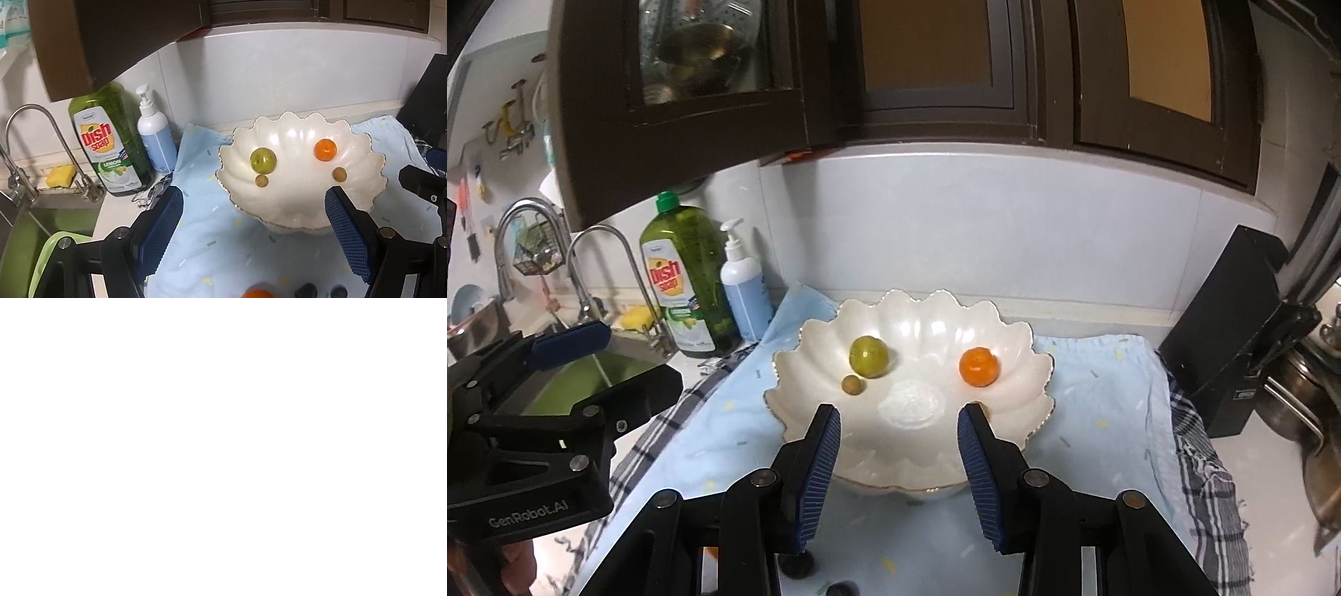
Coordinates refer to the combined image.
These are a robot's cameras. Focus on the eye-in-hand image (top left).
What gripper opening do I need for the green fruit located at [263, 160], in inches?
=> Just about 1.9 in.
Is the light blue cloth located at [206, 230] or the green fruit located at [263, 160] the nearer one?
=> The nearer one is the light blue cloth.
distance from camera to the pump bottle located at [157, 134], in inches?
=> Looks like 14.3 in.
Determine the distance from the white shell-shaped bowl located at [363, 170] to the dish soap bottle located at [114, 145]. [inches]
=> 16.9 in
